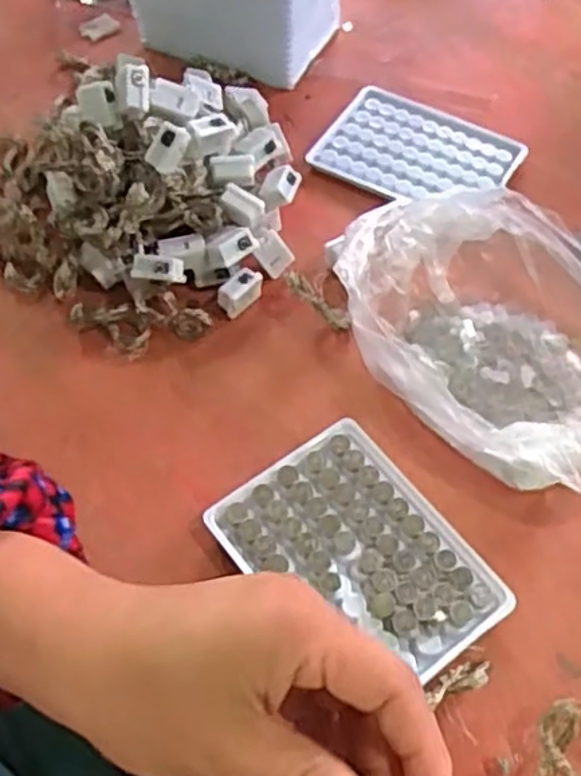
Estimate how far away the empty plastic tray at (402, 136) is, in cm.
56.1
